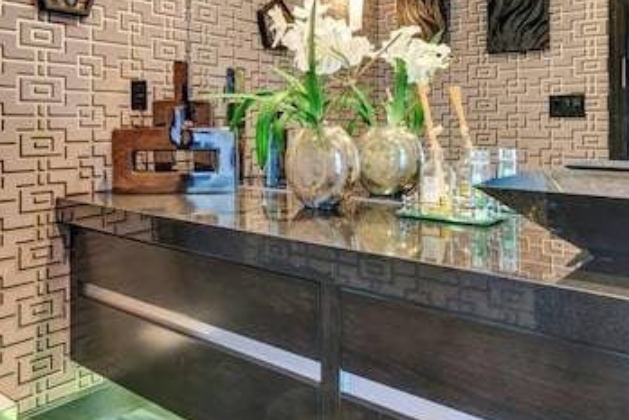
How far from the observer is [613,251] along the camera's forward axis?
3.33ft

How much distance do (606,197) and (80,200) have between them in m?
1.52

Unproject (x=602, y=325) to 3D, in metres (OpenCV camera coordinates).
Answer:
(0.42, 0.17, 0.85)

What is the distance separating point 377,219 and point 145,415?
4.14ft

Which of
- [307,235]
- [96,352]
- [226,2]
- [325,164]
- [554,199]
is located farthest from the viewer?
[226,2]

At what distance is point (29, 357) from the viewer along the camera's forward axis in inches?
72.5

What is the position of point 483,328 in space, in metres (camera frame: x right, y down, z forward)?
(0.29, 0.20, 0.99)

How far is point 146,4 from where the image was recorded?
79.9 inches

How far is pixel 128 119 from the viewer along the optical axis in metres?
2.03

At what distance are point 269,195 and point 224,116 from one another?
556 mm

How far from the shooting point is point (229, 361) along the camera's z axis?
4.61 feet

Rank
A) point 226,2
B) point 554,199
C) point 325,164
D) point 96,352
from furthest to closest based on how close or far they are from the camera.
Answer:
point 226,2
point 96,352
point 325,164
point 554,199

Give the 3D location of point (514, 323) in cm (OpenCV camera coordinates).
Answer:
(32, 18, 94)

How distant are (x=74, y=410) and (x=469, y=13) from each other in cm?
192

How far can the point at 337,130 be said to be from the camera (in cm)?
157

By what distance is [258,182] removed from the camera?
2.25 meters

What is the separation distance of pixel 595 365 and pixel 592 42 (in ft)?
3.62

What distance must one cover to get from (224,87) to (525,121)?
120 cm

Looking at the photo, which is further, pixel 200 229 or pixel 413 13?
pixel 413 13

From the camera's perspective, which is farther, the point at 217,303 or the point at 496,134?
the point at 496,134

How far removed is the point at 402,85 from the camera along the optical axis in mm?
1652

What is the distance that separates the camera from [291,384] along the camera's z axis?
1.28m

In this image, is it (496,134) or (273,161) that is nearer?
(496,134)
